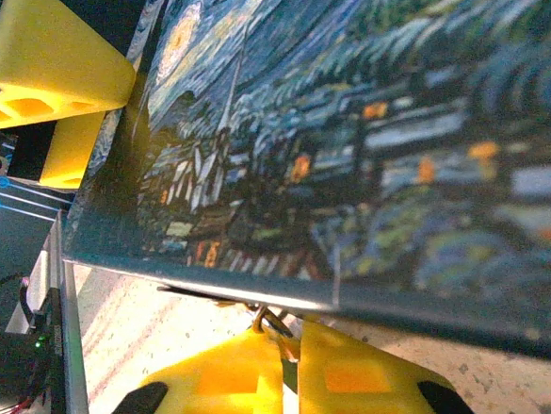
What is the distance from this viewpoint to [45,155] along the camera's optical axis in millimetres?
173

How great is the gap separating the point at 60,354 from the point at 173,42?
0.341 meters

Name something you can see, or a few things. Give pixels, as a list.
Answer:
- key (263,316)

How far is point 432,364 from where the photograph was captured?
94 millimetres

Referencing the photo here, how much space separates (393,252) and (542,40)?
0.018m

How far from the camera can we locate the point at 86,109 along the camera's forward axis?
0.389 feet

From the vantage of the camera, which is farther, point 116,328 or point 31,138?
point 116,328

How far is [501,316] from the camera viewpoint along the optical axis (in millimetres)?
23

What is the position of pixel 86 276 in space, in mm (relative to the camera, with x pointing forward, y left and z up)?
(370, 189, -69)

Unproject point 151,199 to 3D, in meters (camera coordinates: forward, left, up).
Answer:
(0.074, 0.025, 0.002)

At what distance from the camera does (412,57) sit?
0.033 metres

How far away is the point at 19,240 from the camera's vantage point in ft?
1.968

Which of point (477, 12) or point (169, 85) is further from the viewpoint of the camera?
point (169, 85)

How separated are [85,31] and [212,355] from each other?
102 mm

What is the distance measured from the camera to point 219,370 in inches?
2.84

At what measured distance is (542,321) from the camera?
0.021 meters

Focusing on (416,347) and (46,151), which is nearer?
(416,347)

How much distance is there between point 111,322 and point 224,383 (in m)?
0.237
